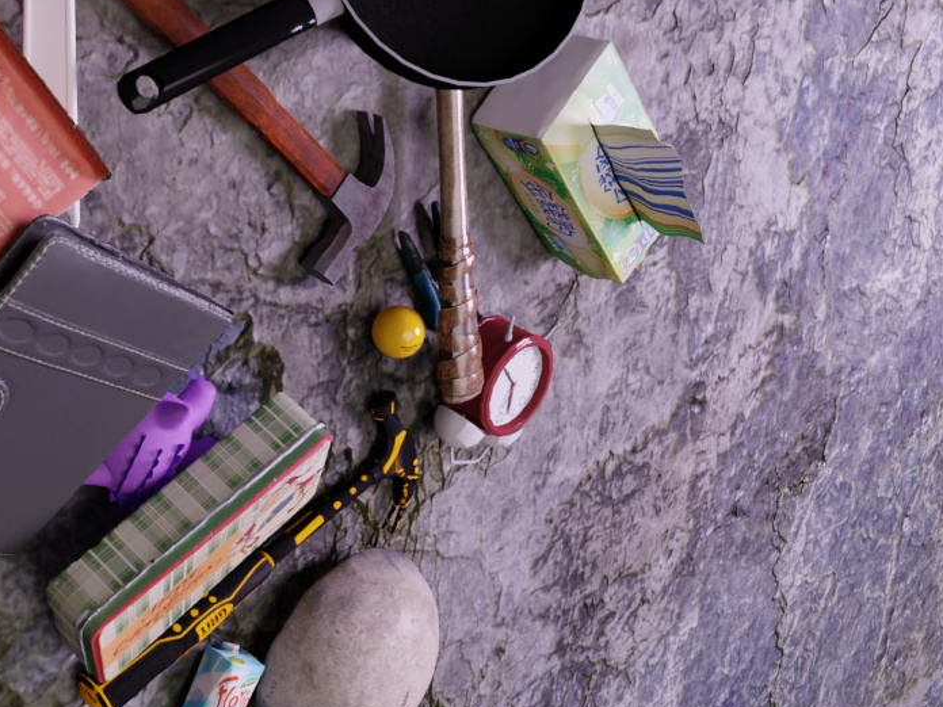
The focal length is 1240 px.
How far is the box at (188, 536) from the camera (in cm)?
82.2
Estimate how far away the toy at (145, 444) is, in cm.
79.3
